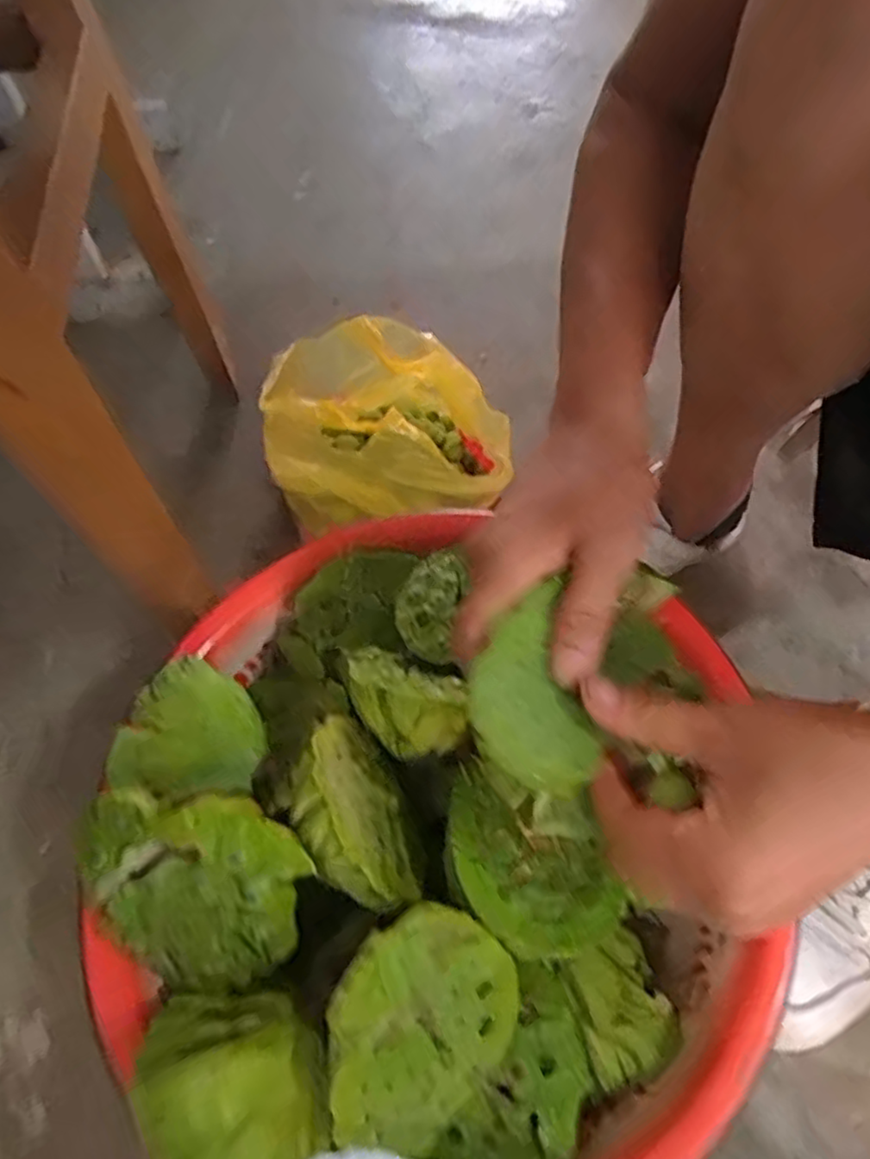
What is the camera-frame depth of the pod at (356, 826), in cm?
33.0
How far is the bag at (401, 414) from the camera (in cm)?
55.4
